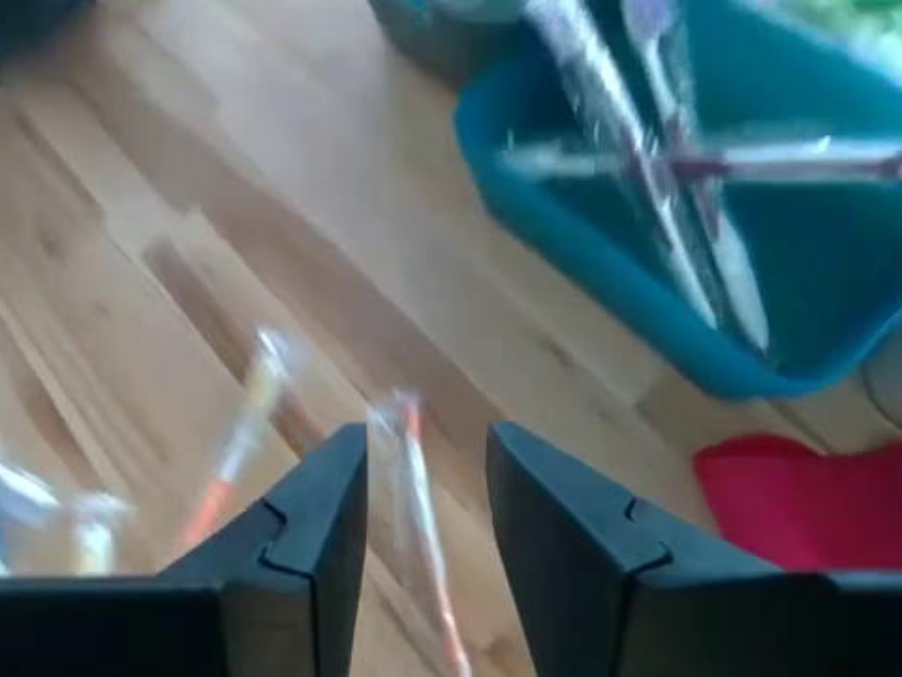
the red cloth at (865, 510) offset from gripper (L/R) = 7 in to the right
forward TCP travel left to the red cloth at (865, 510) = 4 in
